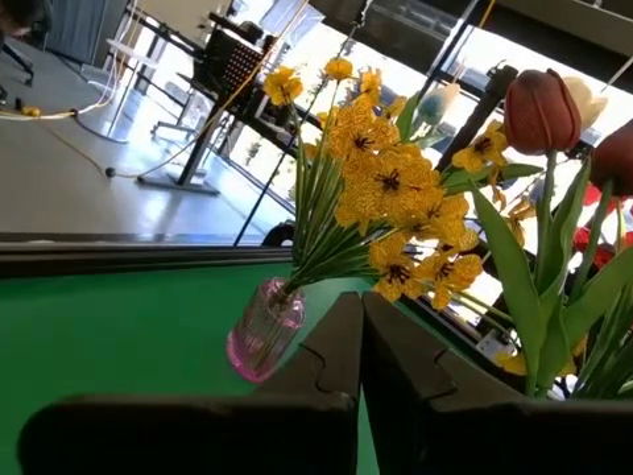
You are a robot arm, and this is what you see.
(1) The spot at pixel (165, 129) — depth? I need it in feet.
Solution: 12.6
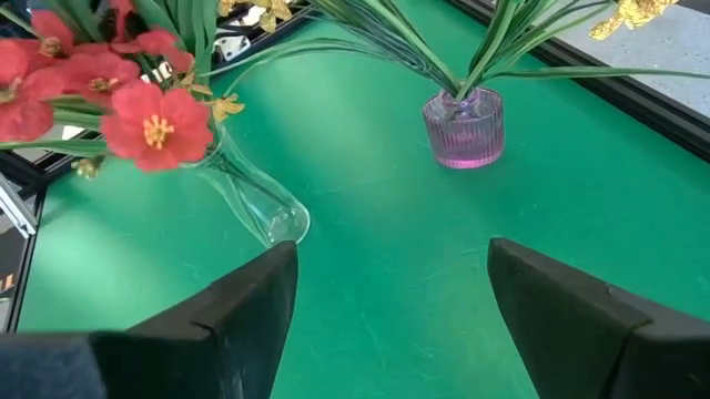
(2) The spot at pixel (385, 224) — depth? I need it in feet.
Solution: 1.2
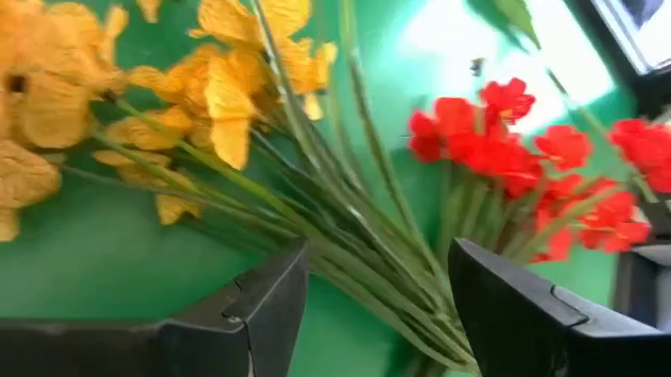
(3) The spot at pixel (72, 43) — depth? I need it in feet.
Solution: 0.3
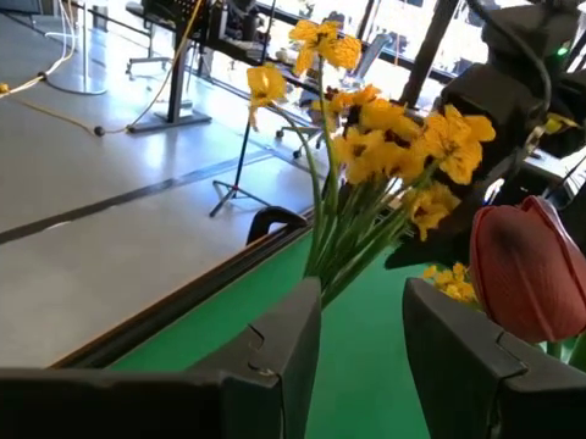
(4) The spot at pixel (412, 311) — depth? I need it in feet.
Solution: 0.3
